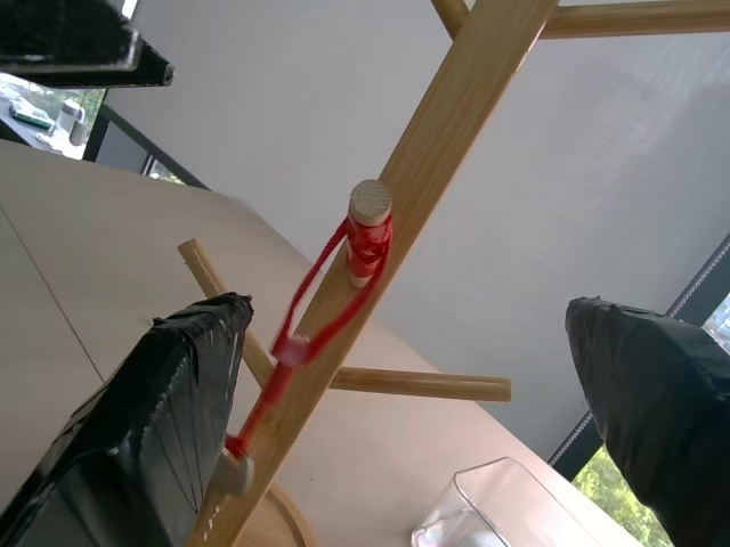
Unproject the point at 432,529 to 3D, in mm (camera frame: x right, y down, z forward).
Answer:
(52, 179, 312)

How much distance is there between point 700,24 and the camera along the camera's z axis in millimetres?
133

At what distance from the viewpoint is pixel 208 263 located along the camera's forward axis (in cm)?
17.5

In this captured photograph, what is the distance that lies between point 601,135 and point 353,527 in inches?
27.68

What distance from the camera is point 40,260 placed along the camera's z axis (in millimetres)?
361

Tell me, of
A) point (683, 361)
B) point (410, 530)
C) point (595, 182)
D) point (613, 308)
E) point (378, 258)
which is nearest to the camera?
point (683, 361)

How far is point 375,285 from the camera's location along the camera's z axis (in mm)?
146

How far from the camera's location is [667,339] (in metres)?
0.072

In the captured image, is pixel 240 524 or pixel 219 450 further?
pixel 240 524

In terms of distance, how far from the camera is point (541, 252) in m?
0.766

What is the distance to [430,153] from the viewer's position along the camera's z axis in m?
0.149

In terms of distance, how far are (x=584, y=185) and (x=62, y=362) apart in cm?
75.2

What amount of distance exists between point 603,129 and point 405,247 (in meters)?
0.718

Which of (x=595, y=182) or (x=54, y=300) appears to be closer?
(x=54, y=300)

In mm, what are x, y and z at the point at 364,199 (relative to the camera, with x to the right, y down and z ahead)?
(2, -21, 128)

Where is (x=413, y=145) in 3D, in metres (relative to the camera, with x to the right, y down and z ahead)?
(0.018, -0.043, 0.151)

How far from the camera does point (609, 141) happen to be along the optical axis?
721 millimetres

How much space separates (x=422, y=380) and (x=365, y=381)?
0.069 feet

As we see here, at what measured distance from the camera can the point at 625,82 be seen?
70.4 centimetres

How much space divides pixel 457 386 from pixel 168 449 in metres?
0.119

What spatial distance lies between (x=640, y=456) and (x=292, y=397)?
0.360ft

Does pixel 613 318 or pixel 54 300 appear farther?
pixel 54 300

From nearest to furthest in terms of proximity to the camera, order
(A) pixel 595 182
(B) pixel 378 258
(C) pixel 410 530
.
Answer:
(B) pixel 378 258
(C) pixel 410 530
(A) pixel 595 182
